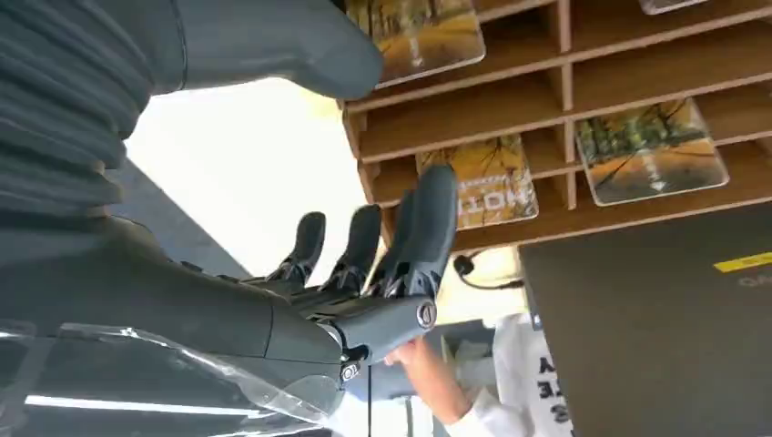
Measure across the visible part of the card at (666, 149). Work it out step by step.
Real size ≈ 5.5 cm
Edges: (584, 166), (711, 140)
Size in the image = √((711 − 584)² + (166 − 140)²) = 130 px
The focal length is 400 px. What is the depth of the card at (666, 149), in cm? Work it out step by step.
Depth = focal length × real size ÷ size in the image = 400 × 5.5 ÷ 130 = 16.9 cm
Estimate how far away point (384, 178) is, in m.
0.205
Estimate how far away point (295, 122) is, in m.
0.307
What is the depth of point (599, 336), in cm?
30.6
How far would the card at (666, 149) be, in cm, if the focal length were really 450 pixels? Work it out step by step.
Depth = focal length × real size ÷ size in the image = 450 × 5.5 ÷ 130 = 19.0 cm
